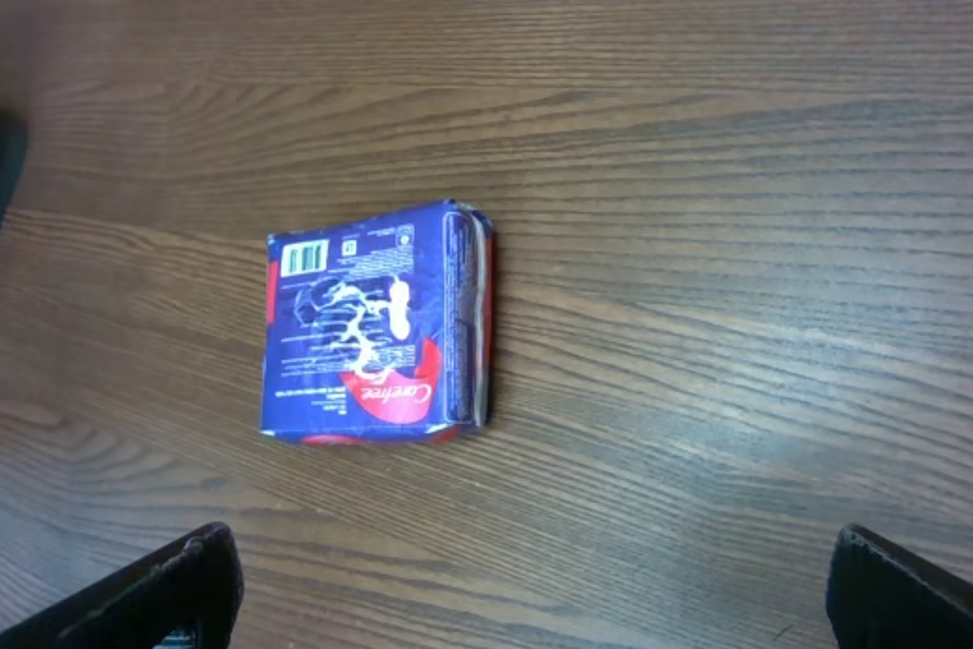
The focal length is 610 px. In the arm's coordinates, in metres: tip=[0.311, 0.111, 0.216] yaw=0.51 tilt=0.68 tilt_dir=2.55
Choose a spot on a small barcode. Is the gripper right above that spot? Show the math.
Small barcode: pixel (304, 256)
Going straight down, the gripper lands at: (687, 474)
Offset right in the image ~ -0.200 m
Offset up in the image ~ 0.118 m
Image right, in the arm's axes = (cos(yaw), sin(yaw)) = (cos(0.51), sin(0.51)) = (0.873, 0.488)
Image up, in the arm's axes = (-sin(yaw), cos(yaw)) = (-0.488, 0.873)
Move = offset right * image right + offset up * image up = -0.200 * (0.873, 0.488) + 0.118 * (-0.488, 0.873) = (-0.232, 0.005) m
Goal = tip + move = (0.311, 0.111) + (-0.232, 0.005) = (0.079, 0.116) m
Distance to move = sqrt((-0.232)**2 + 0.005**2) = 0.232 m
Lined up (within 0.02 m)? 0.232 >= 0.02, so no
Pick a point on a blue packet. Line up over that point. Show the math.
Blue packet: pixel (375, 372)
Going straight down, the gripper lands at: (687, 474)
Offset right in the image ~ -0.147 m
Offset up in the image ~ 0.050 m
Image right, in the arm's axes = (cos(yaw), sin(yaw)) = (cos(0.51), sin(0.51)) = (0.873, 0.488)
Image up, in the arm's axes = (-sin(yaw), cos(yaw)) = (-0.488, 0.873)
Move = offset right * image right + offset up * image up = -0.147 * (0.873, 0.488) + 0.050 * (-0.488, 0.873) = (-0.153, -0.028) m
Goal = tip + move = (0.311, 0.111) + (-0.153, -0.028) = (0.158, 0.083) m
Distance to move = sqrt((-0.153)**2 + (-0.028)**2) = 0.156 m
Lined up already (within 0.02 m)? 0.156 >= 0.02, so no
